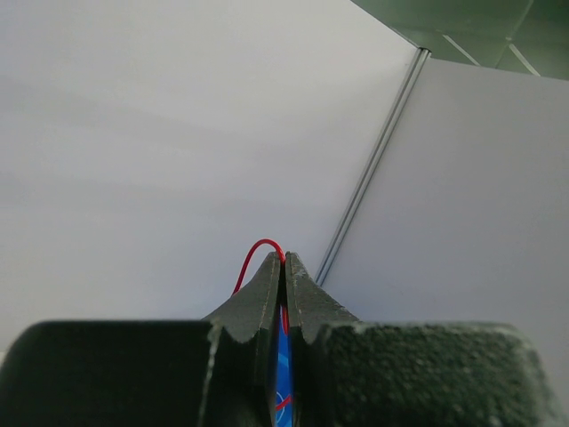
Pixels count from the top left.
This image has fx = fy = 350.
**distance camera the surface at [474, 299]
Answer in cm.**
Depth: 86.4 cm.

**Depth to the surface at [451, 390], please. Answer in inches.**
Close to 1.2 in.

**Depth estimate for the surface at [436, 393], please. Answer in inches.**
1.1 in, roughly.

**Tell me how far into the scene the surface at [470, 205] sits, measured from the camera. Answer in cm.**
Maybe 88.3 cm.

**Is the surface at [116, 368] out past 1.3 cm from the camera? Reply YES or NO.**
YES

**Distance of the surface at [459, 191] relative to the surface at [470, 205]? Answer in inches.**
I'd say 1.9 in.

